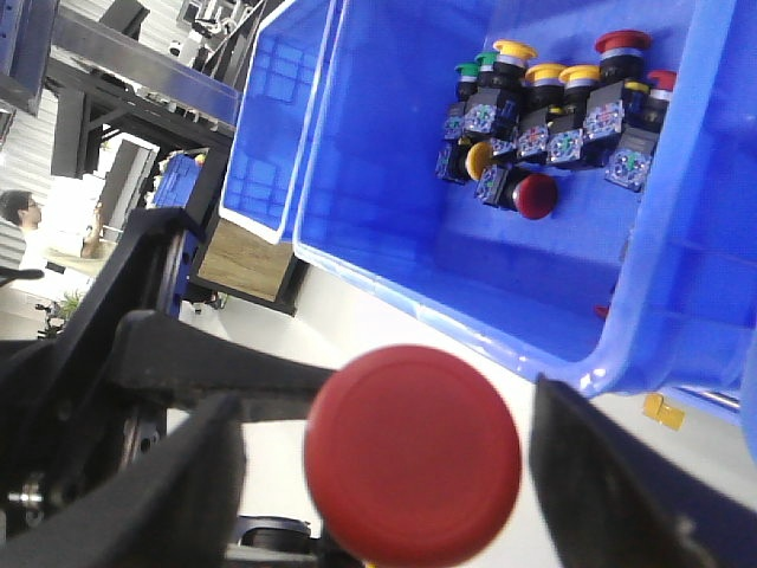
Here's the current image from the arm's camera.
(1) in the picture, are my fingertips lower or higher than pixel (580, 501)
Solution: The fingertips are higher in the picture.
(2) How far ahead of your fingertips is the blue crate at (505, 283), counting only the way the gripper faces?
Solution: Along where the gripper points, the separation between its tips and the blue crate at (505, 283) is 0.393m.
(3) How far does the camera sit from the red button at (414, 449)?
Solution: The estimated depth of the red button at (414, 449) from the camera is 0.099m.
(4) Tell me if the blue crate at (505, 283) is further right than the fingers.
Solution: Yes.
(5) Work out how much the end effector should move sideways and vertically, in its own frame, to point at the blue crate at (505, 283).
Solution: To line the gripper up with the blue crate at (505, 283) in its own frame, it should move 0.112m right and 0.125m down.
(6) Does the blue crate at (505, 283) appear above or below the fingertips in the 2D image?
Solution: In the 2D image, the blue crate at (505, 283) is above the fingertips.
